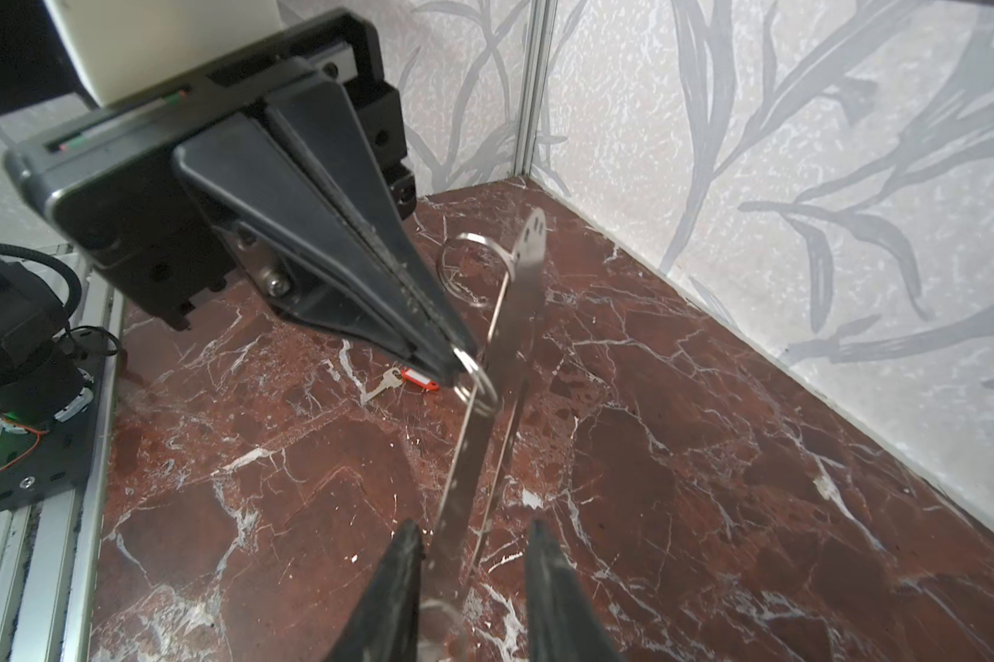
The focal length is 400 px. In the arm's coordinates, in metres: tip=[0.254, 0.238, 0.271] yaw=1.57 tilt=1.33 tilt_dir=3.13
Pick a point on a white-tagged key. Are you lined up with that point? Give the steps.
White-tagged key: at (389, 381)
Going straight down, the gripper lands: below the image
Gap right in the image ≈ -0.070 m
Gap up in the image ≈ 0.258 m
Image right, in the arm's axes = (cos(yaw), sin(yaw)) = (cos(1.57), sin(1.57)) = (0.001, 1.000)
Image up, in the arm's axes = (-sin(yaw), cos(yaw)) = (-1.000, 0.001)
Move = gap right × image right + gap up × image up = -0.070 × (0.001, 1.000) + 0.258 × (-1.000, 0.001) = (-0.258, -0.070) m
New position = tip + move = (0.254, 0.238) + (-0.258, -0.070) = (-0.004, 0.168) m
Distance to move = √((-0.258)² + (-0.070)²) = 0.267 m
Lined up (within 0.02 m)? 0.267 ≥ 0.02, so no
